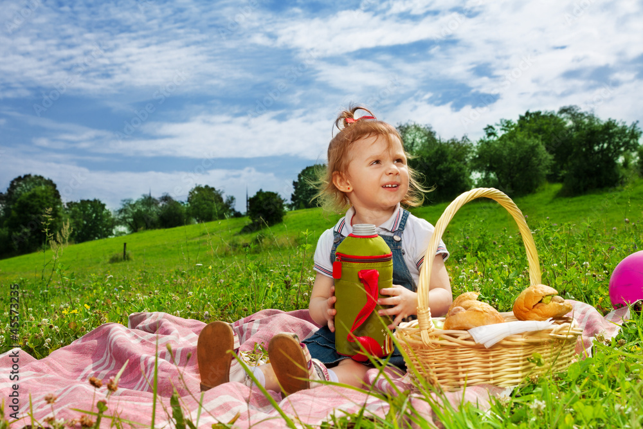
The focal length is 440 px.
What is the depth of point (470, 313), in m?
2.055
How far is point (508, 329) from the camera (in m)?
1.841
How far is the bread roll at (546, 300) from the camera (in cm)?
220.5
